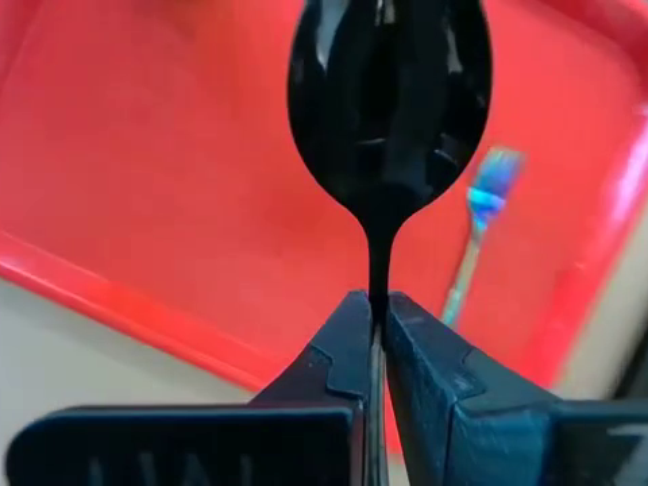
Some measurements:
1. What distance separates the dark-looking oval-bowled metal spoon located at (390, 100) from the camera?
94 mm
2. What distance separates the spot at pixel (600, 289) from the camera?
311 mm
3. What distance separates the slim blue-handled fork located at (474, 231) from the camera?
319 mm
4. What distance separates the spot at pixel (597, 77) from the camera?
311 mm
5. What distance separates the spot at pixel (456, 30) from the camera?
91 mm
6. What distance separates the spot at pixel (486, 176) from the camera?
316 mm
